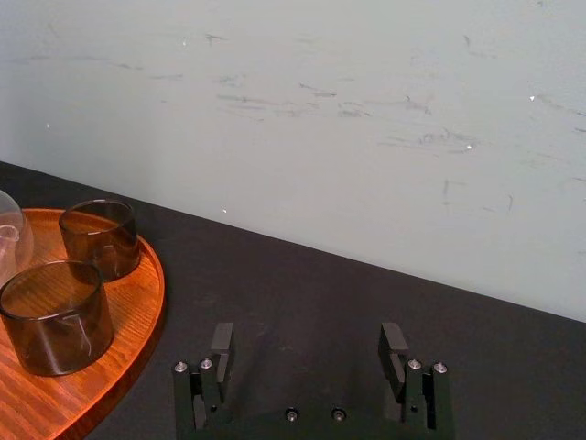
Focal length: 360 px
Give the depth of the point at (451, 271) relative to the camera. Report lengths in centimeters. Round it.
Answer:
42 centimeters
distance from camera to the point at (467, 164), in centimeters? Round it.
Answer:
37 centimeters
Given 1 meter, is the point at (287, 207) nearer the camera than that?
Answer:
yes
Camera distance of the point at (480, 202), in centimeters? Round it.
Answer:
38 centimeters
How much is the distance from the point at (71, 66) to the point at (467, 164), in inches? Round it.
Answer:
20 inches
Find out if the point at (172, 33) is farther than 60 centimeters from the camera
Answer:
no
